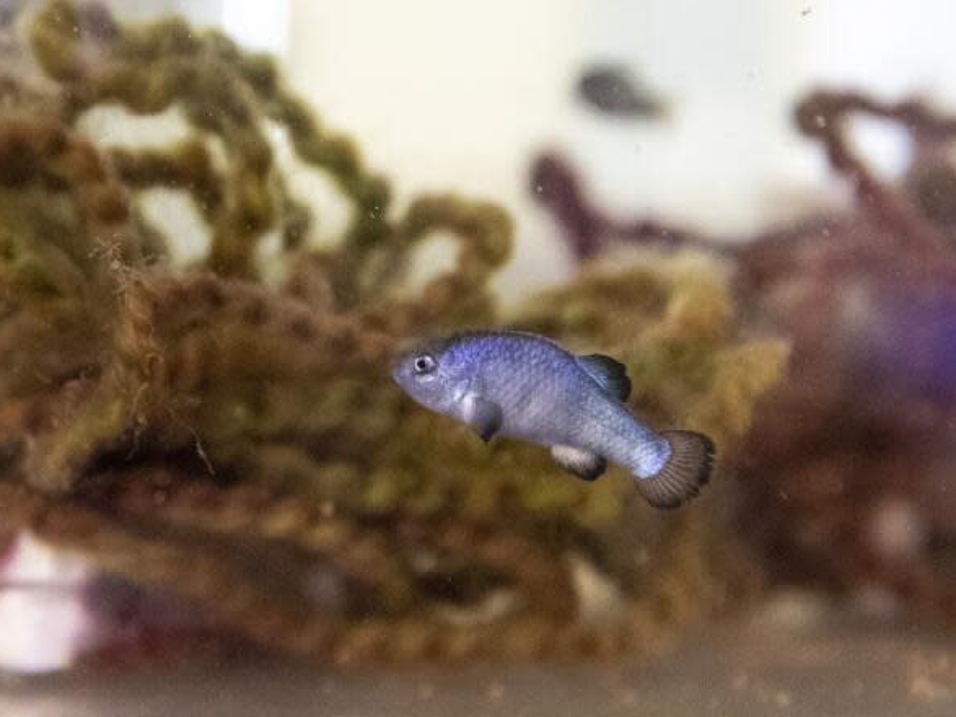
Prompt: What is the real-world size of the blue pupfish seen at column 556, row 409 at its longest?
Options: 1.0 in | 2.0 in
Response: 1.0 in

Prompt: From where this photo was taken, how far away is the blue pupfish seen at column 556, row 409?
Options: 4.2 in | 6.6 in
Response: 4.2 in

